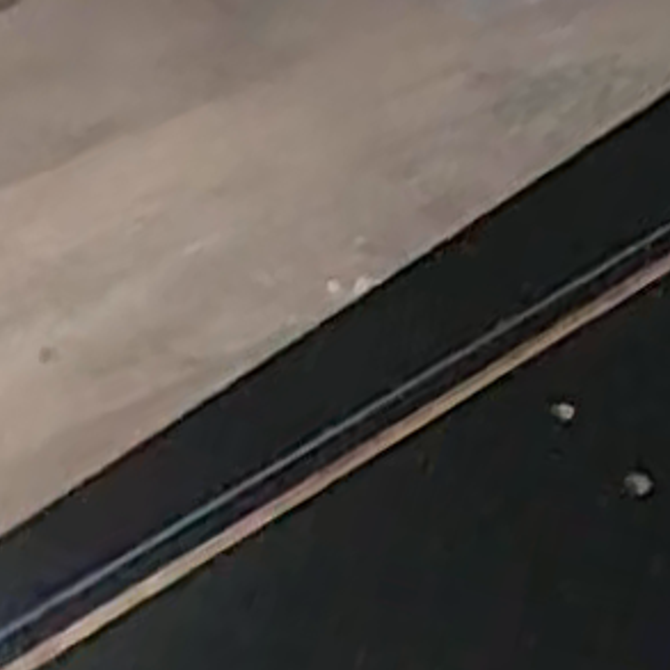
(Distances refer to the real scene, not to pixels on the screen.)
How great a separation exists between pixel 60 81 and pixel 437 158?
0.175 meters

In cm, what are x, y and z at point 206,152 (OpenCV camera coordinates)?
(-5.5, -7.9, 69.9)

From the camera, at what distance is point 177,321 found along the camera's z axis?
62.8 centimetres

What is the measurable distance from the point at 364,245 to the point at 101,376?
125 mm

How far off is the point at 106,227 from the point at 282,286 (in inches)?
3.11

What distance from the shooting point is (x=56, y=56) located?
0.736m

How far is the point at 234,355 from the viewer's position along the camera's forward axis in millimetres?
622

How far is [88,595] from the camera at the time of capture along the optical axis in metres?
0.462

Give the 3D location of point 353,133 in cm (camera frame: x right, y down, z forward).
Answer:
(0.9, -9.2, 73.9)

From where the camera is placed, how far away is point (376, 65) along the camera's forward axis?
0.756m

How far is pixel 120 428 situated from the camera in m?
0.601

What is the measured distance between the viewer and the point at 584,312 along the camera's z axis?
547mm

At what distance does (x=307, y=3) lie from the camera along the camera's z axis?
0.767 m

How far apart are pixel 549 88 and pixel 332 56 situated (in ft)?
0.332

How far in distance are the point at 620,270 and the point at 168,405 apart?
0.570 feet

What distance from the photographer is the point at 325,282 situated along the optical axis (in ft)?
2.132

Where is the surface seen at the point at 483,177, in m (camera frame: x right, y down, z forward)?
(0.065, -0.069, 0.712)

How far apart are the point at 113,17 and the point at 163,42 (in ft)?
0.093
